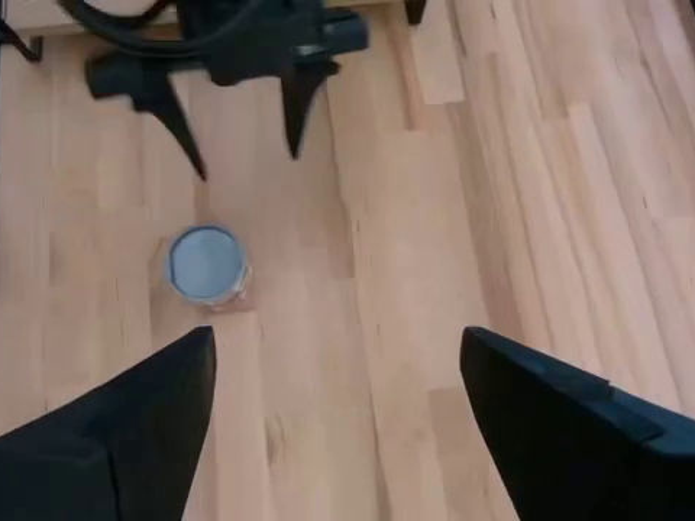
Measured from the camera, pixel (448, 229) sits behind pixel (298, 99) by 0.12 m.
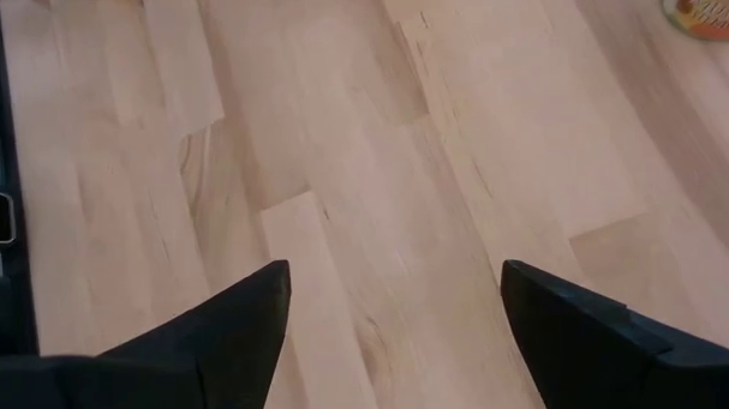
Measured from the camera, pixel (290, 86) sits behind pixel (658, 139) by 0.06 m.
